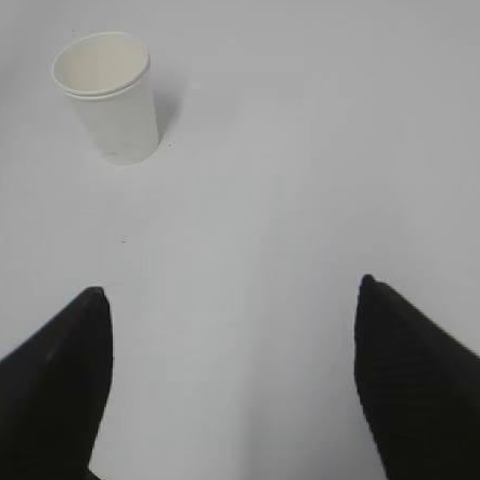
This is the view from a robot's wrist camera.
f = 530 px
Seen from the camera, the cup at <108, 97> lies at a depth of 37.6 cm.
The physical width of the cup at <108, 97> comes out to 6.4 cm.
